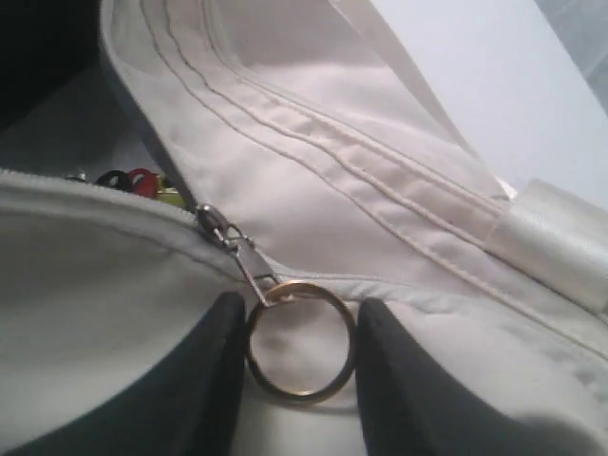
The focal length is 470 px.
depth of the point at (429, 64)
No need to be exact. 39 cm.
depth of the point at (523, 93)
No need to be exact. 38 cm.
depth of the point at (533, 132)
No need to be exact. 36 cm.
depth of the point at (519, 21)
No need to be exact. 41 cm.
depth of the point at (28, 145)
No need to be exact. 26 cm.
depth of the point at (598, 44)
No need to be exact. 48 cm.
